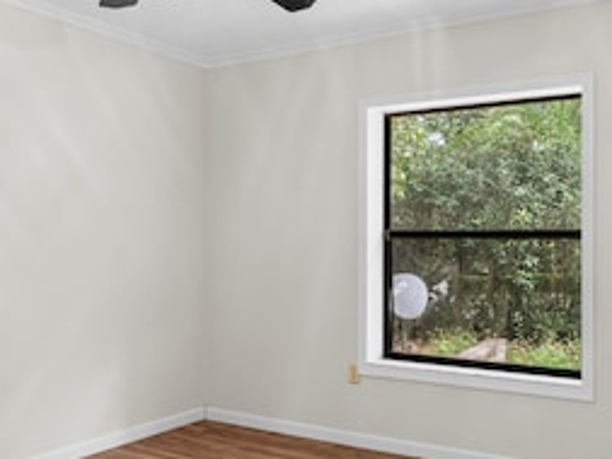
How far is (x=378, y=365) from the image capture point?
4.07m

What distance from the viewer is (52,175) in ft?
12.3

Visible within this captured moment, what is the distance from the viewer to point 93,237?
3.97 metres

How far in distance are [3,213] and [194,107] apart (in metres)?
1.56

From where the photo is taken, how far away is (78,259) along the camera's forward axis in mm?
3892

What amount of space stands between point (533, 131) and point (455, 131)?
438 millimetres

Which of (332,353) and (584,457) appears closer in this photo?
(584,457)

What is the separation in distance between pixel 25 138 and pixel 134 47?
0.96 metres

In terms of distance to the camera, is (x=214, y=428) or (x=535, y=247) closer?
(x=535, y=247)

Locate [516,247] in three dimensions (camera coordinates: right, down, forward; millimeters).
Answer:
(1113, 97, 3879)

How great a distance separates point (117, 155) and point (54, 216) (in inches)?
21.8

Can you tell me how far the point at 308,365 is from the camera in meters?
4.33

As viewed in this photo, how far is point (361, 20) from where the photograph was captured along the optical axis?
3.93 metres

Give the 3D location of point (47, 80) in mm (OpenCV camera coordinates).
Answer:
(-1329, -761, 3734)

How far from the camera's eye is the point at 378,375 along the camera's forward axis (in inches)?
160

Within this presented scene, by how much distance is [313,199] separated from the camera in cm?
434

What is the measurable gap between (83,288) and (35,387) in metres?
0.57

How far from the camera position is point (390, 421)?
4.01m

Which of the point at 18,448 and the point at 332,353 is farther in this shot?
the point at 332,353

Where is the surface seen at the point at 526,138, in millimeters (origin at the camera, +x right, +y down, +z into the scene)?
(1159, -478, 3868)

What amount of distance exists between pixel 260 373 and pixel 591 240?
212 cm
